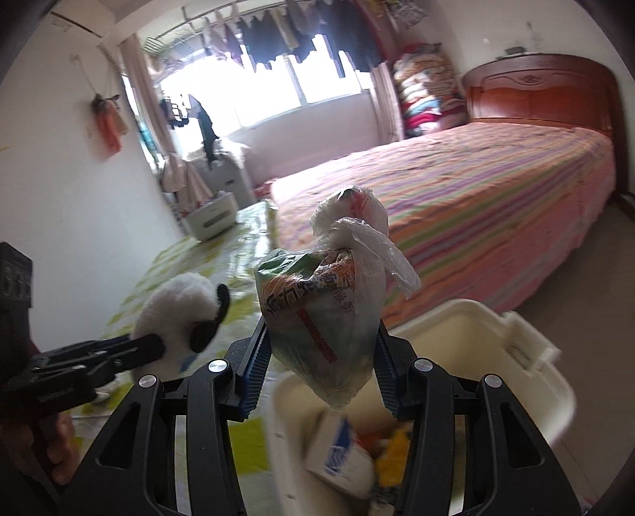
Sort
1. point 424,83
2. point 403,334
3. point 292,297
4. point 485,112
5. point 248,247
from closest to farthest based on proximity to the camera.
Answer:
point 292,297 < point 403,334 < point 248,247 < point 485,112 < point 424,83

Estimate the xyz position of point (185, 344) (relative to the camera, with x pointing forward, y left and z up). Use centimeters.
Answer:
(14.2, 9.2, -5.8)

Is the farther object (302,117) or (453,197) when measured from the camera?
(302,117)

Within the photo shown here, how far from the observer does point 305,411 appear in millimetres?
198

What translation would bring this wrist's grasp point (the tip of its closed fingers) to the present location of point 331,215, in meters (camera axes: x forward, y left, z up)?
(0.006, -0.005, 0.061)

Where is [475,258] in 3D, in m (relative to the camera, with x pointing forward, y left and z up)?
(0.419, -0.312, 0.002)

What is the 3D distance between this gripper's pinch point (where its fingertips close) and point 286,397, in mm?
108

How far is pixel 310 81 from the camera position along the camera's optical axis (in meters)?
2.30

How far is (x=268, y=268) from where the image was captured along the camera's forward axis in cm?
12.0

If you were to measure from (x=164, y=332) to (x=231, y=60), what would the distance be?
108.83 inches

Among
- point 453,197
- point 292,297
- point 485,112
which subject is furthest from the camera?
point 485,112

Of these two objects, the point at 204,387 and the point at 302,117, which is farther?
the point at 302,117

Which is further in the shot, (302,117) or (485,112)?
(302,117)

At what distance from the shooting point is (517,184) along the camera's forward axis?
412 mm

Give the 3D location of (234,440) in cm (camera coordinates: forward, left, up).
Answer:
(15.7, 7.3, -15.4)

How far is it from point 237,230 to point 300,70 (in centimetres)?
253.2

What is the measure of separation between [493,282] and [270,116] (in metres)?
2.72

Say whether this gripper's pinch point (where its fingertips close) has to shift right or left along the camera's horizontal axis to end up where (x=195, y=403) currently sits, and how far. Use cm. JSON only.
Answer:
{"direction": "left", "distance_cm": 3.9}

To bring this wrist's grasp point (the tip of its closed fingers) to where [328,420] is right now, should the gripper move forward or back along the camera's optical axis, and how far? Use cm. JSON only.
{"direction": "forward", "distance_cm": 6.6}

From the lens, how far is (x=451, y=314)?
7.91 inches

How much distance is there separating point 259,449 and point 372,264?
0.551 feet

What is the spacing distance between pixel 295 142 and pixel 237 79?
3.457ft

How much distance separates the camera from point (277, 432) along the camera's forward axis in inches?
6.06

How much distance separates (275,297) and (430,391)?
2.86 inches

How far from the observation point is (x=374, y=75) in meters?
2.17

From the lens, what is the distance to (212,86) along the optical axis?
204.8 cm

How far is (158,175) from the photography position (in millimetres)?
1480
